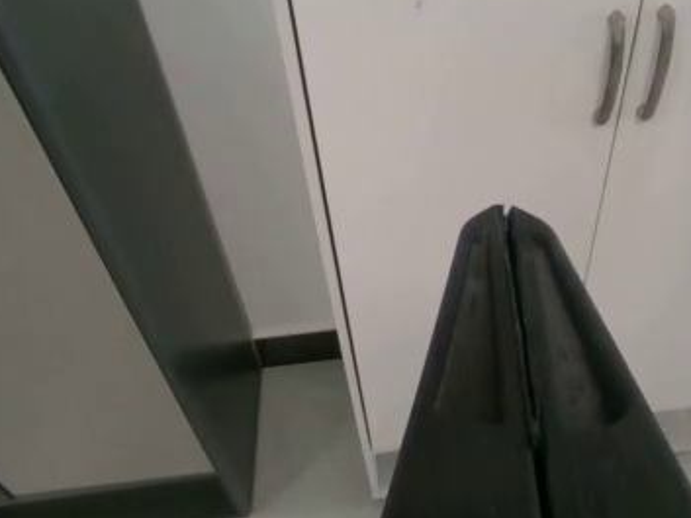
**Who's farther from the camera here, point <345, 139> or point <241, 135>?
[1] point <241, 135> [2] point <345, 139>**
1

**What is the direct line distance between point <419, 335> and point <294, 305>?
[1] 83.5 cm [2] 43.6 cm**
2

**For this image, determine the depth of point <294, 305>.
[1] 54.6 cm [2] 109.1 cm**
2

**How far from the camera would you say point <414, 298> is?
[1] 33.6 cm [2] 64.5 cm [3] 9.2 cm [4] 17.6 cm**
2

